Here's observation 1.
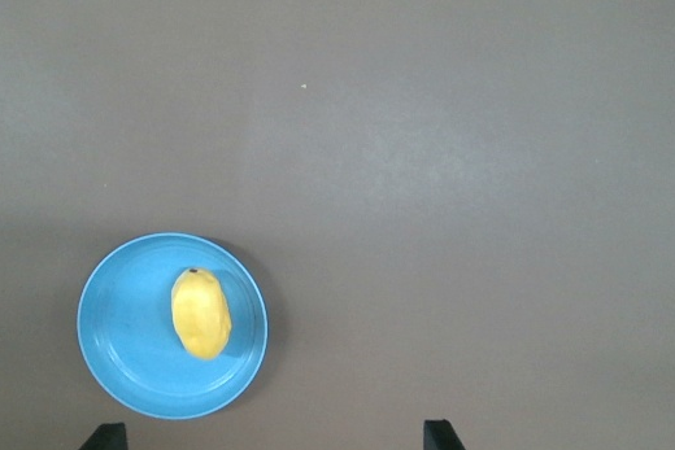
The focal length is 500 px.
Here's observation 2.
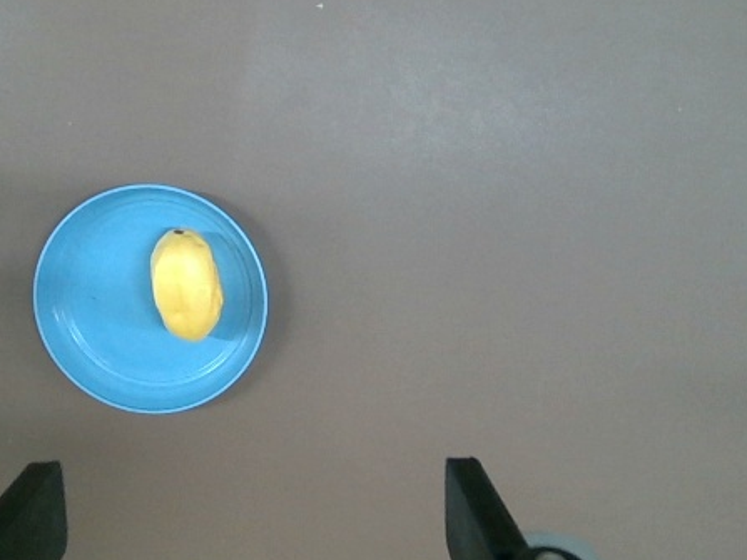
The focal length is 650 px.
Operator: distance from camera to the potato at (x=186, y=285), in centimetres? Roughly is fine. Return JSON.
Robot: {"estimate_cm": 50}
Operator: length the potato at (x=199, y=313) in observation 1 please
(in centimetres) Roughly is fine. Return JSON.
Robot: {"estimate_cm": 9}
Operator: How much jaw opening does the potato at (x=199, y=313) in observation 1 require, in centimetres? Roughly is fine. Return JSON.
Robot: {"estimate_cm": 5}
